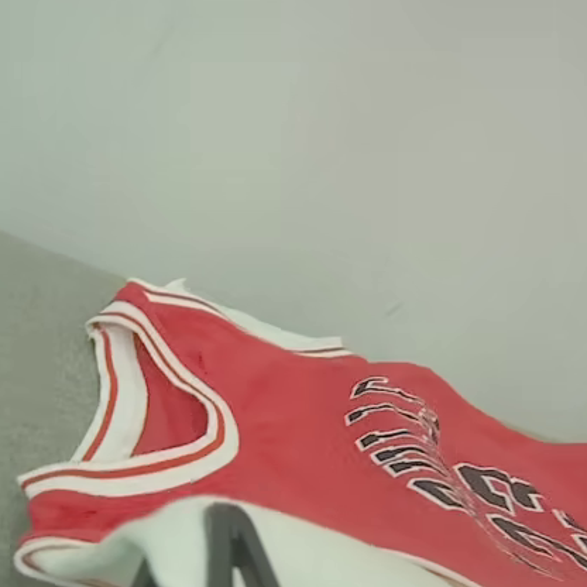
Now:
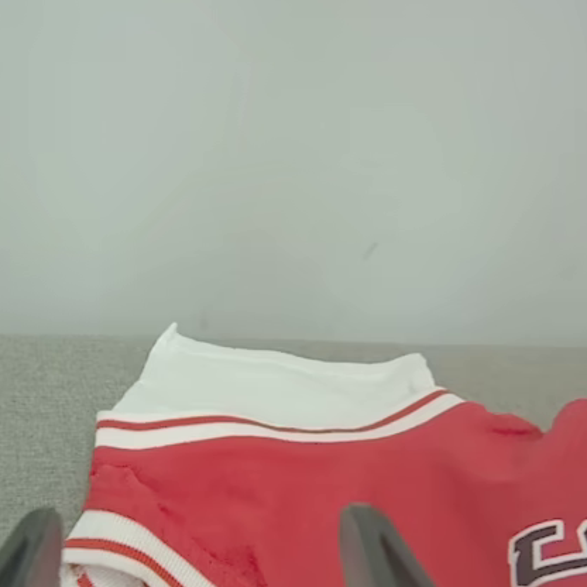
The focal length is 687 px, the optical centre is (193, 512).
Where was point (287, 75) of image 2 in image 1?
[361, 136]
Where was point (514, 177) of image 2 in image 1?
[521, 263]
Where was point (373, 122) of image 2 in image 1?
[419, 189]
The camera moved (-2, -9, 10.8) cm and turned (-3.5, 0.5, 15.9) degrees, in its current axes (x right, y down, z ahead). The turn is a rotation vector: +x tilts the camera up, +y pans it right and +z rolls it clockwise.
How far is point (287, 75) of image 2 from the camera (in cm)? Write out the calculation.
Match in image 1: (361, 136)
Lens distortion: too large to triangulate
Depth ≈ 42.1 cm
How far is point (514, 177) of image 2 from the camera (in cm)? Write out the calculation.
Match in image 1: (521, 263)
Lens distortion: too large to triangulate
Depth ≈ 49.3 cm
